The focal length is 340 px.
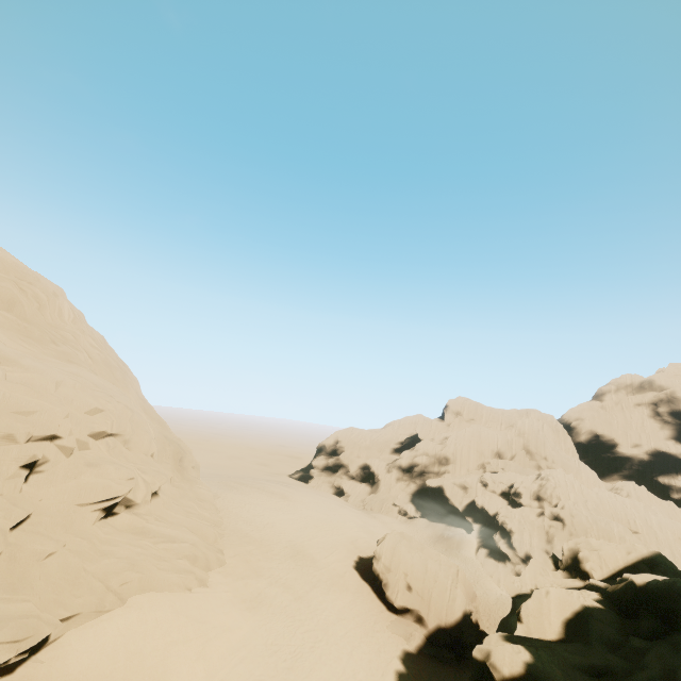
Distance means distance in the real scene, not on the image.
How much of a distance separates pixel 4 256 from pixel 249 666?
30124 millimetres

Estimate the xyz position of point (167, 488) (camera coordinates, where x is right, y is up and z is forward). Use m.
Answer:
(-14.08, -12.08, 27.72)

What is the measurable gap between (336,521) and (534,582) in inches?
1052

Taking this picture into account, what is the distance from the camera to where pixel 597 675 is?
8359 mm

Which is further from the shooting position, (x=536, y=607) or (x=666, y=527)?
(x=666, y=527)

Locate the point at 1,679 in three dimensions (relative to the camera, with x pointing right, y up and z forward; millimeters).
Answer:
(-11423, -11423, 11477)

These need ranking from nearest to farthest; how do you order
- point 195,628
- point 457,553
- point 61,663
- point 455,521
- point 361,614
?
point 61,663, point 195,628, point 361,614, point 457,553, point 455,521

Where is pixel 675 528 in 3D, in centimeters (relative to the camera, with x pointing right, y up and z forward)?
(5405, -3034, 5500)

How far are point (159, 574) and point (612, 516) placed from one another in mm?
60247

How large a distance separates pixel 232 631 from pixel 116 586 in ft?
26.1

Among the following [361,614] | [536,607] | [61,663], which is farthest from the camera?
[361,614]

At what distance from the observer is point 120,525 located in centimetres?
1991

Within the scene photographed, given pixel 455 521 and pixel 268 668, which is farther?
pixel 455 521

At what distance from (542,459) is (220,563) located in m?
66.4

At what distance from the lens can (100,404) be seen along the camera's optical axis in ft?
65.1

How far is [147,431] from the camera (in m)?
24.0

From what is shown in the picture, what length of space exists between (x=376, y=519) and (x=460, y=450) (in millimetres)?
22447

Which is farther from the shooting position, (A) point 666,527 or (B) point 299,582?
(A) point 666,527

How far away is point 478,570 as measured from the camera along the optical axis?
42.0m

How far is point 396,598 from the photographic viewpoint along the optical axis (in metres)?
28.4

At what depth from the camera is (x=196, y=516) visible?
93.3 ft

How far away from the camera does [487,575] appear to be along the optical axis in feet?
135

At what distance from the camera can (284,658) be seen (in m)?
20.2
